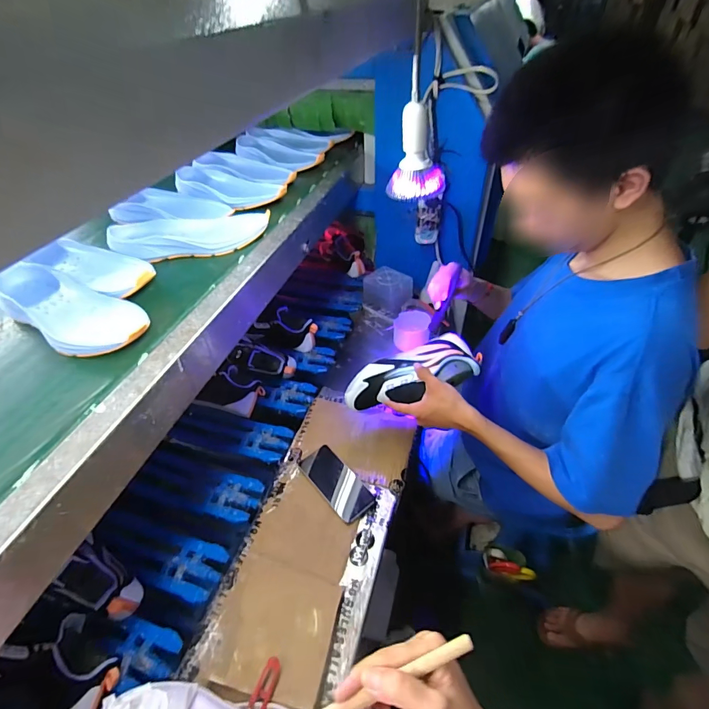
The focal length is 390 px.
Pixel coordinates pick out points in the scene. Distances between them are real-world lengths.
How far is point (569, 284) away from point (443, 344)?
8.94 inches

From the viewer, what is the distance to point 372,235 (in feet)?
3.911

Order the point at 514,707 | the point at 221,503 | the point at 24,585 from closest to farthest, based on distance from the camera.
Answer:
the point at 24,585
the point at 221,503
the point at 514,707

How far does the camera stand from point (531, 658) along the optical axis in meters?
1.096

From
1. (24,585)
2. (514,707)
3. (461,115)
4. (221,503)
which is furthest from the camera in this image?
(514,707)

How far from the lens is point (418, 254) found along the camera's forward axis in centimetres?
110.7

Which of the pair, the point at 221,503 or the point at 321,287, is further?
the point at 321,287

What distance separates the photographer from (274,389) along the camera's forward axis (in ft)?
3.261

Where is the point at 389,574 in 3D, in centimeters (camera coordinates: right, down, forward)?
(11.2, 71.2, 125.9)

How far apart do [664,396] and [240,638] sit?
2.223 feet

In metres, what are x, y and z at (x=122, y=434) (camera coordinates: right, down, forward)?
(-0.257, 0.088, 0.430)

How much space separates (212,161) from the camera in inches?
37.16

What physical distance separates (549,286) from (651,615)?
97.8 centimetres

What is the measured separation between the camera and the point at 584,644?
3.592 feet

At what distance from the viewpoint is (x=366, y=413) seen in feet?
2.908

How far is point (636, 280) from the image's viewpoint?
541mm

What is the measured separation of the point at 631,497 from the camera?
1.823 ft

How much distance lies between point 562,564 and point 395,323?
0.974 metres

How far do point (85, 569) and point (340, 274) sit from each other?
1.051 meters

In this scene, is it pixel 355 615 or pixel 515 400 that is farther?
pixel 515 400

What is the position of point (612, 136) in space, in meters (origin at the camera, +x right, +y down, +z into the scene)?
(0.305, -0.257, 0.470)

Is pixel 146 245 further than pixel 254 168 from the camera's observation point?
No

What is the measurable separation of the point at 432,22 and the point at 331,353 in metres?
0.754
